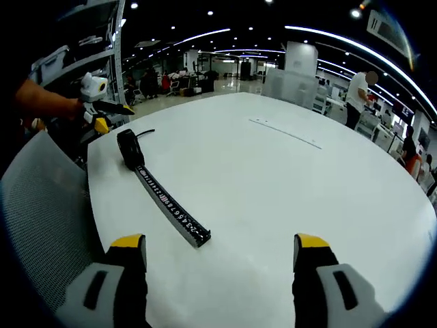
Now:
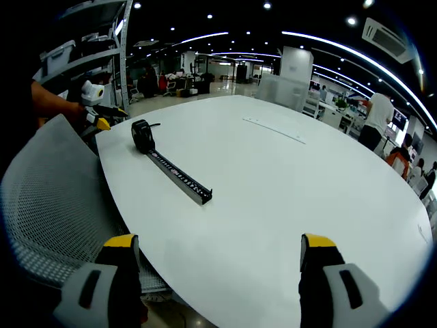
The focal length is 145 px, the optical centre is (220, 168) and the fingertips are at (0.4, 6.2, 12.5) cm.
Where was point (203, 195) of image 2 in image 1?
[199, 235]
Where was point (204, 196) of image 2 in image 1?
[199, 237]
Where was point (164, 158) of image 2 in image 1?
[153, 179]
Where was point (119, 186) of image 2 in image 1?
[104, 206]
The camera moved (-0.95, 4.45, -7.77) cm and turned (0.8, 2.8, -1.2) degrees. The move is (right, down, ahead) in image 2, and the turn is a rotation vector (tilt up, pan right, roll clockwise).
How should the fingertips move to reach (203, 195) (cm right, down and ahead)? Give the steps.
Same point in image 1: (199, 235)
Lens distortion: too large to triangulate
Estimated depth ≈ 25.2 cm
Right of the camera = (x − centre x) × depth ÷ focal length = (203 − 220) × 25.2 ÷ 145 = -3.0 cm
Down from the camera = (y − centre y) × depth ÷ focal length = (195 − 168) × 25.2 ÷ 145 = 4.7 cm
From the fingertips = (right, down, depth) − fingertips = (-3.0, 4.7, 25.2) − (0.4, 6.2, 12.5) = (-3.4, -1.5, 12.7) cm
Between the fingers? no
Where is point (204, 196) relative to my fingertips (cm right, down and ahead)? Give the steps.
Same point in image 1: (199, 237)
Lens distortion: too large to triangulate
Estimated depth ≈ 25.1 cm
Right of the camera = (x − centre x) × depth ÷ focal length = (204 − 220) × 25.1 ÷ 145 = -2.8 cm
Down from the camera = (y − centre y) × depth ÷ focal length = (196 − 168) × 25.1 ÷ 145 = 4.8 cm
From the fingertips = (right, down, depth) − fingertips = (-2.8, 4.8, 25.1) − (0.4, 6.2, 12.5) = (-3.2, -1.4, 12.6) cm
Between the fingers? no
